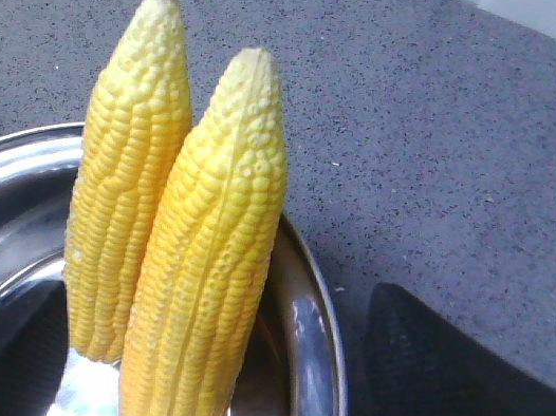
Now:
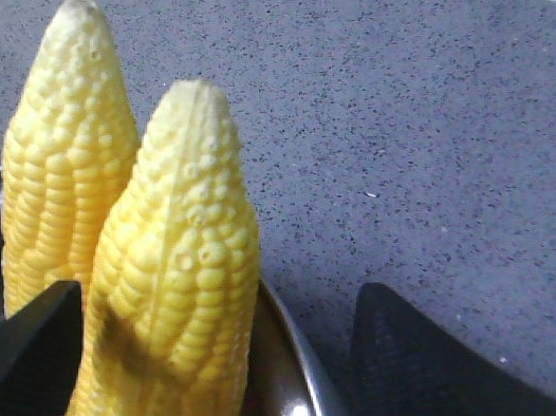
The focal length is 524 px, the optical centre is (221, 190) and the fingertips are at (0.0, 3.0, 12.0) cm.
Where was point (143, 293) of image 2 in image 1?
[215, 193]
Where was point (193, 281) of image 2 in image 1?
[250, 185]
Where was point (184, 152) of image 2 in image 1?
[249, 96]
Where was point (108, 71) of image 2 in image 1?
[180, 43]
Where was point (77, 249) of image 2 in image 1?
[146, 176]
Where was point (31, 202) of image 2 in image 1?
[117, 139]
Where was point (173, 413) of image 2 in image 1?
[224, 285]
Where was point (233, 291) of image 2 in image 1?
[272, 195]
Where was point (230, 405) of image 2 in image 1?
[261, 283]
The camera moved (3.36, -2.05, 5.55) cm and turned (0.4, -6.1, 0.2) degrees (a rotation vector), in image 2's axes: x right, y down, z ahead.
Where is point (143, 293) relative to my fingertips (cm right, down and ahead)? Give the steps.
In image 1: (215, 193)
Lens distortion: small
Without the rotation = (215, 193) rotated by (-0.4, 6.1, -0.2) degrees = (271, 197)
Disparity in x = 271 - 143 = 128 px
Pixels from centre = 271 - 221 = 50 px
Depth = (focal length · move right - pixels from centre · move ahead) / disparity = (524 · 3.36 - 50 · 5.55) / 128 = (1760.64 - 277.5) / 128 = 1483.14 / 128 = 11.6 cm
Right of the camera = (x - centre x) · depth / focal length = (143 - 221) · 11.6 / 524 = -1.7 cm
Down from the camera = (y - centre y) · depth / focal length = (293 - 190) · 11.6 / 524 = 2.3 cm
From the fingertips = (right, down, depth) - fingertips = (-1.7, 2.3, 11.6) - (0.0, 3.0, 12.0) = (-1.7, -0.7, -0.4) cm
Between the fingers? yes
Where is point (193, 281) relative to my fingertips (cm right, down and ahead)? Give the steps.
In image 1: (250, 185)
Lens distortion: small
Without the rotation = (250, 185) rotated by (-0.4, 6.1, -0.2) degrees = (306, 188)
Disparity in x = 306 - 193 = 113 px
Pixels from centre = 306 - 221 = 85 px
Depth = (focal length · move right - pixels from centre · move ahead) / disparity = (524 · 3.36 - 85 · 5.55) / 113 = (1760.64 - 471.75) / 113 = 1288.89 / 113 = 11.4 cm
Right of the camera = (x - centre x) · depth / focal length = (193 - 221) · 11.4 / 524 = -0.6 cm
Down from the camera = (y - centre y) · depth / focal length = (281 - 190) · 11.4 / 524 = 2.0 cm
From the fingertips = (right, down, depth) - fingertips = (-0.6, 2.0, 11.4) - (0.0, 3.0, 12.0) = (-0.6, -1.0, -0.6) cm
Between the fingers? maybe
